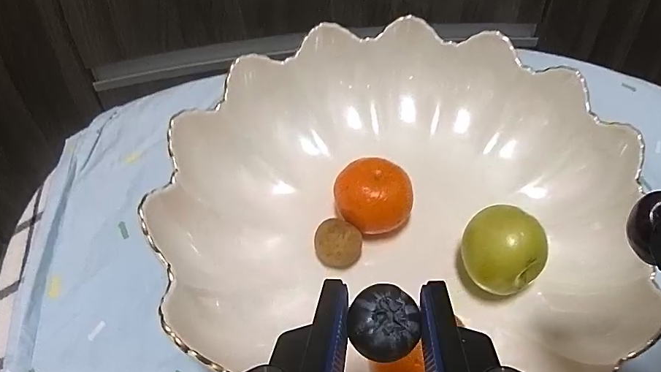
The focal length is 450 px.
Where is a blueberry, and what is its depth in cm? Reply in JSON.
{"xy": [382, 315], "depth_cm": 11.4}
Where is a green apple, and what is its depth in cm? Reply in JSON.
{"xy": [504, 243], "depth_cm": 22.2}
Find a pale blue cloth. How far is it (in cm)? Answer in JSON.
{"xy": [90, 345], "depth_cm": 20.9}
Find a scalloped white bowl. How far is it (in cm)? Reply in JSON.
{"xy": [480, 130], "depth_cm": 31.2}
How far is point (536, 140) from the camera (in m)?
0.298
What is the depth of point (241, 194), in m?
0.262
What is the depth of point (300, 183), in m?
0.288
